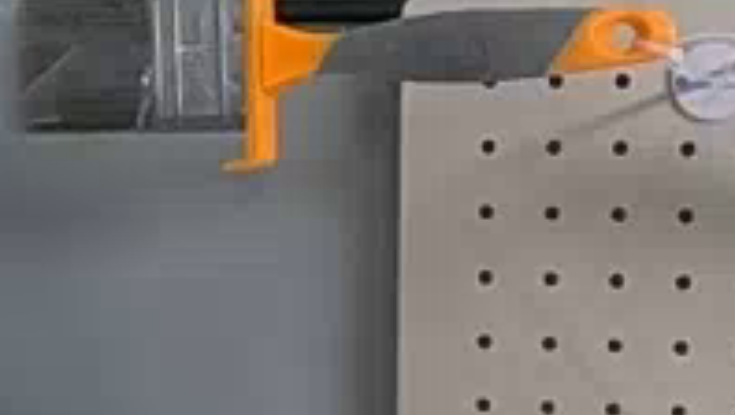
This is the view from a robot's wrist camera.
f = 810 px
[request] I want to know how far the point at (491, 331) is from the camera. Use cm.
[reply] Somewhere near 35.5 centimeters.
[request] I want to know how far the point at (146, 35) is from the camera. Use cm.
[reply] Somewhere near 29.2 centimeters.
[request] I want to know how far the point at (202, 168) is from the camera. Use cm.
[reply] Somewhere near 41.4 centimeters.
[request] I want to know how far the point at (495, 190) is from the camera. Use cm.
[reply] Somewhere near 35.4 centimeters.
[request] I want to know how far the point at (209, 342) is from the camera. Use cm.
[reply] Somewhere near 41.6 centimeters.
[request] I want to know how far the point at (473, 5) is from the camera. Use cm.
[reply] Somewhere near 36.1 centimeters.
